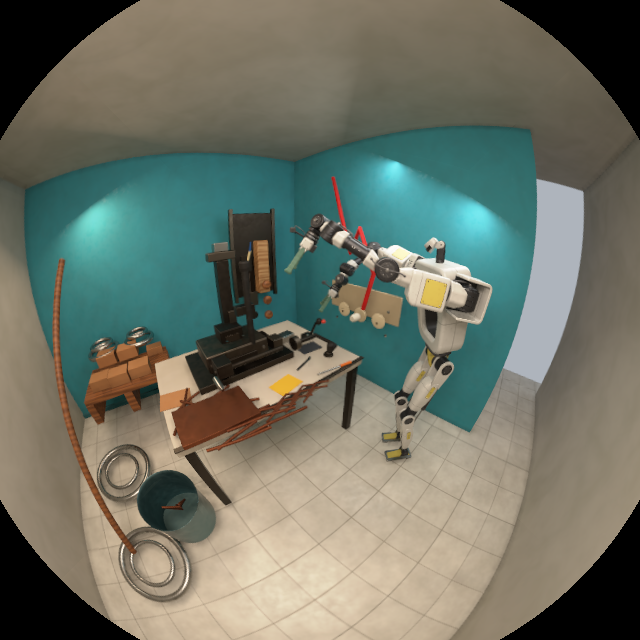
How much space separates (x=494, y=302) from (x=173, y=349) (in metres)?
3.197

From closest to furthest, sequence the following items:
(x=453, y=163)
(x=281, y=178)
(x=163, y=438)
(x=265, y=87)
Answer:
(x=265, y=87) → (x=453, y=163) → (x=163, y=438) → (x=281, y=178)

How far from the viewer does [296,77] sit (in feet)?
2.360

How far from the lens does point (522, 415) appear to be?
1641 millimetres

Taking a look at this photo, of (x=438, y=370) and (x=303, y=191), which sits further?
(x=303, y=191)

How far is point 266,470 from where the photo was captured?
1.438 meters

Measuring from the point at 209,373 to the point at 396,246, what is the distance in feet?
5.085

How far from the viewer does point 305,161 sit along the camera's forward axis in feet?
7.616

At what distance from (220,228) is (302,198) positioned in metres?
1.113

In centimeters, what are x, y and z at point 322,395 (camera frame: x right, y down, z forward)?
(2.7, 82.3, 231.7)

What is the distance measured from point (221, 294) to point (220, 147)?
169.6 cm

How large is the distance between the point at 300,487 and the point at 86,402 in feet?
6.439

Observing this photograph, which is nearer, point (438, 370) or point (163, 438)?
point (438, 370)

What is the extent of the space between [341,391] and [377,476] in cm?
109.8

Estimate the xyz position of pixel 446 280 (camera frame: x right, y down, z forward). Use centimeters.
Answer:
(50.8, -15.9, 78.0)

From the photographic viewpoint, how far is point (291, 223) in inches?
109.73

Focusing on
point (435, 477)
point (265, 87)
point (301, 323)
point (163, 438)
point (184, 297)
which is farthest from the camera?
point (301, 323)

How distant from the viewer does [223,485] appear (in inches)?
49.25

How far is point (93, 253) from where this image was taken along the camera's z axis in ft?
4.166

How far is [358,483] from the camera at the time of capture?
4.396 ft

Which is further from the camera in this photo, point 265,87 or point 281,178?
point 281,178

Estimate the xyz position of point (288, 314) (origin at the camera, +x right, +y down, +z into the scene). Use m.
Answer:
(-0.464, -0.081, 3.235)

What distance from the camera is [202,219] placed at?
6.562 feet
